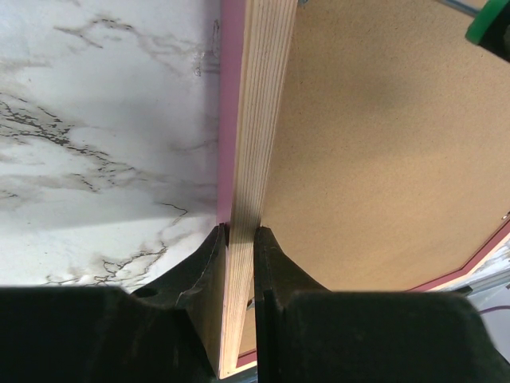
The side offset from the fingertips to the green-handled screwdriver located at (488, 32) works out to 54 millimeters right.
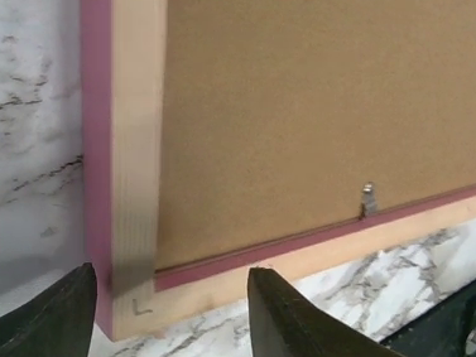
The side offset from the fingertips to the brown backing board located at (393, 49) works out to 86 millimeters right.
